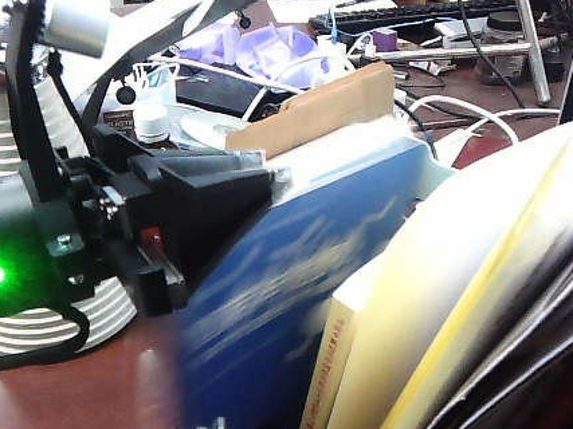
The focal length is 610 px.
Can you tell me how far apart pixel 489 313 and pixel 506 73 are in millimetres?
927

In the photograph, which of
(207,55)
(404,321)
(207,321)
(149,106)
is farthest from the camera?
(207,55)

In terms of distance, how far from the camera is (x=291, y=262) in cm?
34.6

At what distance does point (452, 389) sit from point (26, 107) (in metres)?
0.178

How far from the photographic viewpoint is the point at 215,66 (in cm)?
97.8

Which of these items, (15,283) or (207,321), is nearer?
(15,283)

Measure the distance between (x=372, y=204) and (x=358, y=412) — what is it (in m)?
0.141

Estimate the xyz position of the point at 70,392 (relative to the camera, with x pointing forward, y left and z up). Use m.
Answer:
(0.500, 0.180, -0.148)

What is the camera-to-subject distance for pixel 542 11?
3.741 feet

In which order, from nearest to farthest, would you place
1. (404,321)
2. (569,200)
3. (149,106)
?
(569,200), (404,321), (149,106)

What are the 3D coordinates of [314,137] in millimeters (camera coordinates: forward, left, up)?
(390, -18, 49)

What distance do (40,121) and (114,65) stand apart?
1.318ft

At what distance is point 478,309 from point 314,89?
0.238 metres

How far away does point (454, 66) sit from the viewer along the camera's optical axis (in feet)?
3.597

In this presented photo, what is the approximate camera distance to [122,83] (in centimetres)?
63.6

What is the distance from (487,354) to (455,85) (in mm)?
907

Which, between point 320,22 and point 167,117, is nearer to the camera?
point 167,117

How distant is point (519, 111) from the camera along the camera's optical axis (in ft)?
3.061

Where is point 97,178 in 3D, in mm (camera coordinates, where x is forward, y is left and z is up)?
(249, 79, 15)

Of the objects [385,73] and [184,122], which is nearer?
[385,73]

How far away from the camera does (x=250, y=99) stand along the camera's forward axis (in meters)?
0.878

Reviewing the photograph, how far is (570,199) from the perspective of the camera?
16.6 centimetres

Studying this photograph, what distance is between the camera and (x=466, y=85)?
103.2 centimetres
